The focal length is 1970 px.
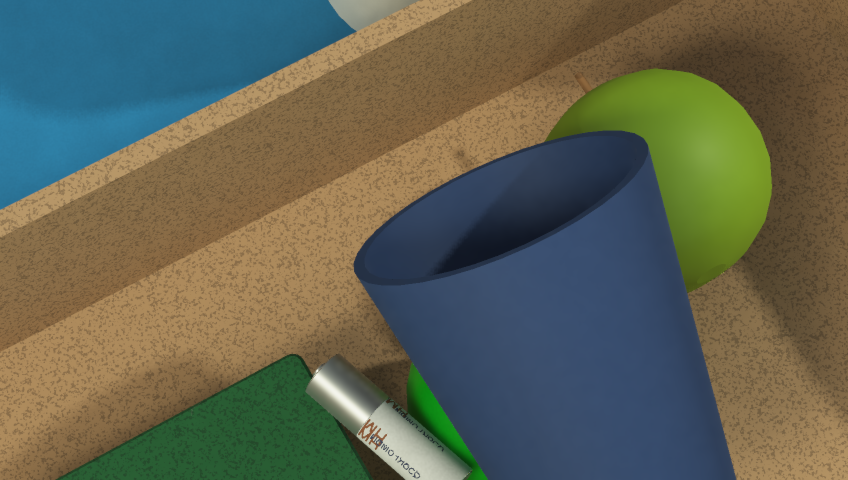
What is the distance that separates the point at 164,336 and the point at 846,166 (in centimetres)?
22.1

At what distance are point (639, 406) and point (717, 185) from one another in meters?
0.099

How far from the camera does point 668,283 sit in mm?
481

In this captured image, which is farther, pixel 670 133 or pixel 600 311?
pixel 670 133

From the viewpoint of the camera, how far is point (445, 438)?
0.548m

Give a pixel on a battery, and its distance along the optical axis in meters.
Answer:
(383, 423), 0.542 meters

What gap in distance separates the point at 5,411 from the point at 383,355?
0.115 metres

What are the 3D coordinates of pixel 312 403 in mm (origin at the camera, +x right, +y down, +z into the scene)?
(-31, 46, 557)

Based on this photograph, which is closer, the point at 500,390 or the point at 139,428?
the point at 500,390

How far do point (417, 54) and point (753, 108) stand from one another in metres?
0.121

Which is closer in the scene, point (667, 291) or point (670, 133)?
point (667, 291)

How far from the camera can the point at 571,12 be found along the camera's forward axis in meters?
0.610

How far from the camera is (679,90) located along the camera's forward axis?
22.15 inches

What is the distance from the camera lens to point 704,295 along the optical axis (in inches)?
23.97

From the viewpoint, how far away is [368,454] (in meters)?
0.590

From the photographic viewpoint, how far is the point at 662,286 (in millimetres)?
478

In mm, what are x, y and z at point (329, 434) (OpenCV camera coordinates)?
(-26, 55, 553)

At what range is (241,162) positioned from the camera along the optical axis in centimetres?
57.9
